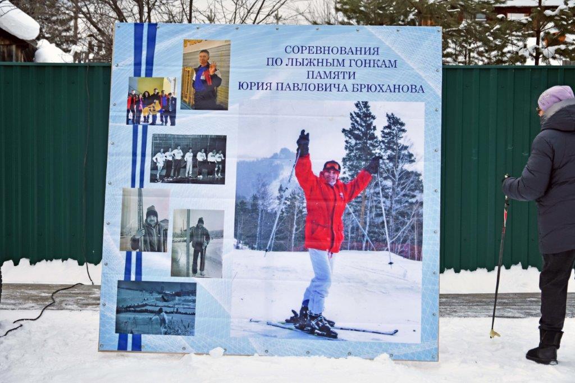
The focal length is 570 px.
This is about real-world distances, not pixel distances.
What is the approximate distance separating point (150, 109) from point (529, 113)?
4.12m

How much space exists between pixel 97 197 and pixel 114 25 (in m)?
2.96

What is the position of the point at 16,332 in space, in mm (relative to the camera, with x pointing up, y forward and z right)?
(-969, 3912, -1871)

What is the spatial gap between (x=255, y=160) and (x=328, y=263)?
0.74 meters

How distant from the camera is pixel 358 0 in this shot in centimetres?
1169

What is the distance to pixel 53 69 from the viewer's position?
5.96 metres

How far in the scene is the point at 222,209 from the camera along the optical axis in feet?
11.0

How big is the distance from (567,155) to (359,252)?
135cm

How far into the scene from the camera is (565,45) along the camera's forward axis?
1073 cm

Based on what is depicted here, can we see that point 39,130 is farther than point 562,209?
Yes

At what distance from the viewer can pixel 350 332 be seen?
129 inches

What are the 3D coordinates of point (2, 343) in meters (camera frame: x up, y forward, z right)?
(-0.99, 3.67, -1.84)

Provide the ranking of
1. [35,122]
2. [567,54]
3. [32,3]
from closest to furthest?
[35,122]
[32,3]
[567,54]

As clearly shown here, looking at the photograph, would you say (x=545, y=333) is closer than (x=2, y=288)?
Yes

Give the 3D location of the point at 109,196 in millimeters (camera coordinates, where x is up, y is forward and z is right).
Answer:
(-32, 3355, -1054)

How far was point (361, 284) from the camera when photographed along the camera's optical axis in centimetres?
330

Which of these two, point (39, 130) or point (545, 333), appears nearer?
point (545, 333)

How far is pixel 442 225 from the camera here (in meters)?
5.96

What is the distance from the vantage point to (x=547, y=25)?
11.3m

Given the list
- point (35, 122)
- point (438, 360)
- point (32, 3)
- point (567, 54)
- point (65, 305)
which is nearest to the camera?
point (438, 360)

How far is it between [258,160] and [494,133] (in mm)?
3410

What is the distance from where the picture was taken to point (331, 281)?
330 centimetres

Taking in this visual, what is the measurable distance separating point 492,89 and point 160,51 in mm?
3777
